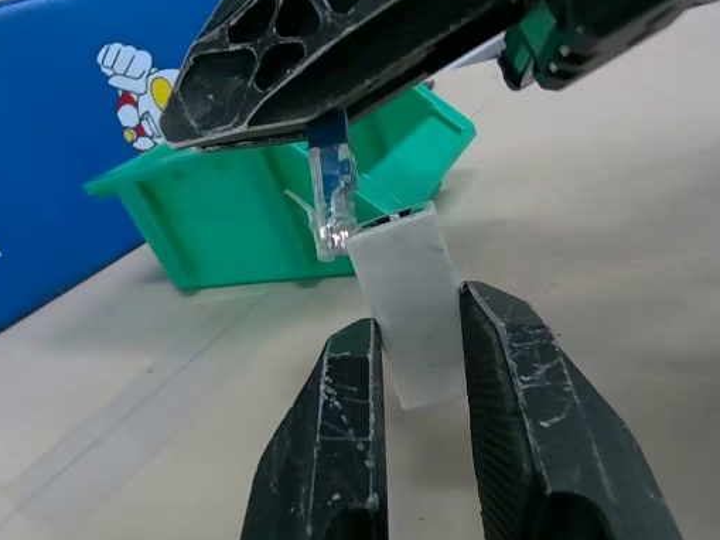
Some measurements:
Is the distance from the camera to the spot at pixel (186, 438) smaller than the distance from the camera to the white coupler @ (405, 317)? Return a boolean. -> False
What's the camera depth reading for the spot at pixel (101, 345)? Round it. -> Depth: 29 centimeters.
Judge whether the spot at pixel (290, 125) lies more than 5.7 centimeters away from the camera. Return a boolean. -> True
i need the depth for the spot at pixel (617, 454)
Round it. -> Depth: 6 centimeters.
How far back from the lens is the spot at pixel (27, 354)? Round it. -> I'd estimate 32 centimeters.
What's the depth of the spot at pixel (153, 376) in this frame? Round it. -> That's 24 centimeters.
What is the direct line distance between the spot at pixel (101, 345) and the white coupler @ (405, 317)? Round it. -> Estimated: 25 centimeters.
Let me know the depth of the spot at pixel (548, 445). Round it. -> The camera is 6 centimeters from the spot at pixel (548, 445).
